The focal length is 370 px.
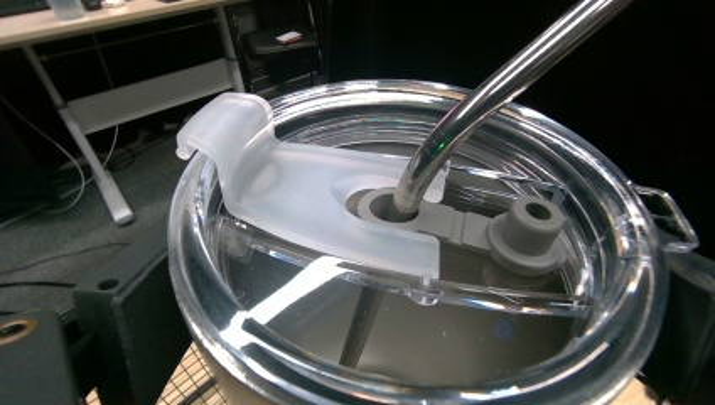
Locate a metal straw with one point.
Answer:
[498, 83]

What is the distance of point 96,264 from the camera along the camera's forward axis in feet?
4.30

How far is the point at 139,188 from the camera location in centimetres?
165.5

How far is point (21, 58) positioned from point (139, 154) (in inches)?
24.08

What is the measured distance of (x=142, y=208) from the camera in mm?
1544

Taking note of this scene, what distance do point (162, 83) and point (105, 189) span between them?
54.4 cm

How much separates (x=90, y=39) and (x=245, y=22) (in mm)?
818

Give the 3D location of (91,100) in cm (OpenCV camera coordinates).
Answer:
(-111.5, -43.0, 152.2)

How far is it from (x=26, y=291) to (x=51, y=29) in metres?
0.85

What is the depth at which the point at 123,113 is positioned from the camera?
1.64 metres

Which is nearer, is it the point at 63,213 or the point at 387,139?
the point at 387,139

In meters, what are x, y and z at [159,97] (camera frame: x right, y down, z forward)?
(-0.931, -0.496, 1.706)

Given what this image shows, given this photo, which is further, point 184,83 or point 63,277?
point 184,83

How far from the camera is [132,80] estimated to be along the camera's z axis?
5.306 ft

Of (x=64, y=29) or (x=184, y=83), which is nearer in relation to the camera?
(x=64, y=29)

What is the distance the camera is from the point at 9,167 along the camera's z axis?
4.195ft

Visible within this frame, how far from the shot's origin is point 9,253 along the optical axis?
1357 mm

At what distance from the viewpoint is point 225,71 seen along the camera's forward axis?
1865mm
